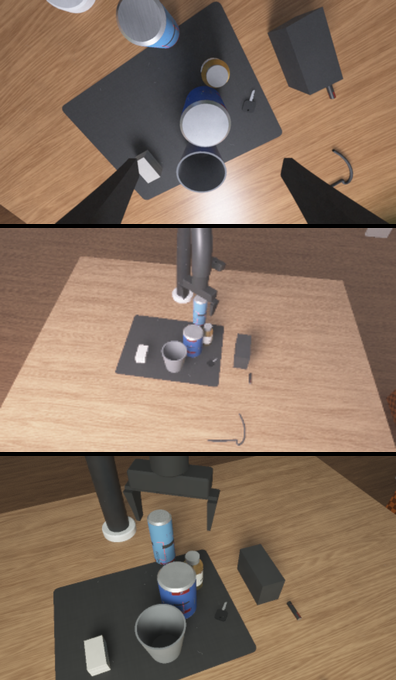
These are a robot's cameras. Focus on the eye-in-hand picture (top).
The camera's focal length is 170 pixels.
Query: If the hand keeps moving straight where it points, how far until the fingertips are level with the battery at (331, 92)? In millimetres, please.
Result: around 209 millimetres
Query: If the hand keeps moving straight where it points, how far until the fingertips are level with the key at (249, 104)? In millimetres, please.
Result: around 218 millimetres
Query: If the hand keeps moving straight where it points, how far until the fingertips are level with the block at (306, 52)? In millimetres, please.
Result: around 152 millimetres
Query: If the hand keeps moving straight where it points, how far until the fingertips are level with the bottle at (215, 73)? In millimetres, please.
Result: around 129 millimetres
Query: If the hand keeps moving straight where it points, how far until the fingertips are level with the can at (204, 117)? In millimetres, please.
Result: around 113 millimetres
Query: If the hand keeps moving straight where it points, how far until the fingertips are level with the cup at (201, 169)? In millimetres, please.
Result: around 185 millimetres
